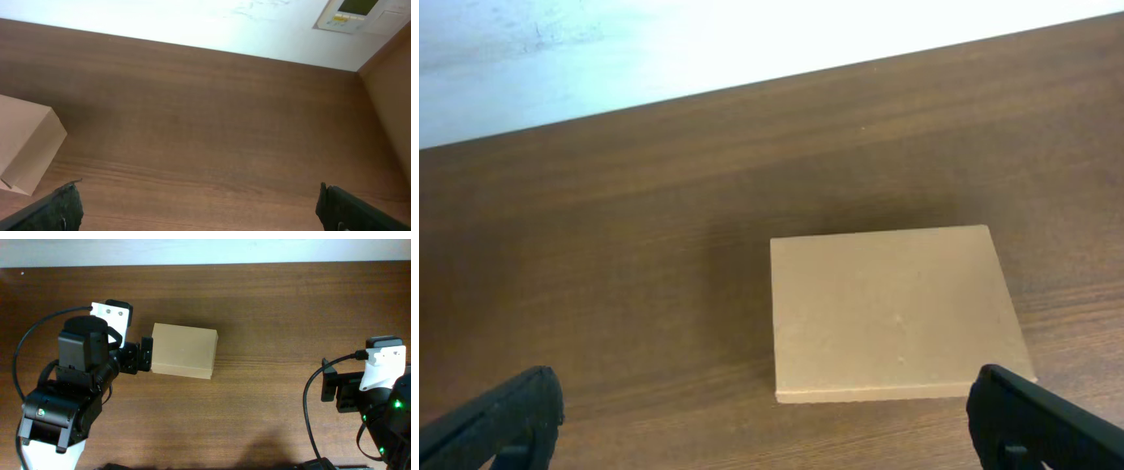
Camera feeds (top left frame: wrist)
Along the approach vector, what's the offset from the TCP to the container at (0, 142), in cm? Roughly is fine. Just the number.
25
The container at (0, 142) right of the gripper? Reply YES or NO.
NO
